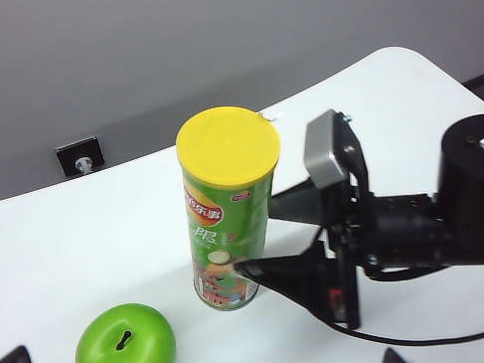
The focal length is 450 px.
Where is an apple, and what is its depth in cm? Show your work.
Location: (125, 351)
Endpoints: (76, 355), (175, 355)
Apparent size = 175 - 76 = 99 px
Actual size ≈ 7.7 cm
Depth = focal length * actual size / apparent size = 450 * 7.7 / 99 = 35.0 cm
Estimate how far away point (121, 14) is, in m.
0.79
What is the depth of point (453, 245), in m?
0.32
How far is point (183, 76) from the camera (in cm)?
95.8
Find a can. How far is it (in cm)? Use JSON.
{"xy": [227, 146], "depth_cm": 30.2}
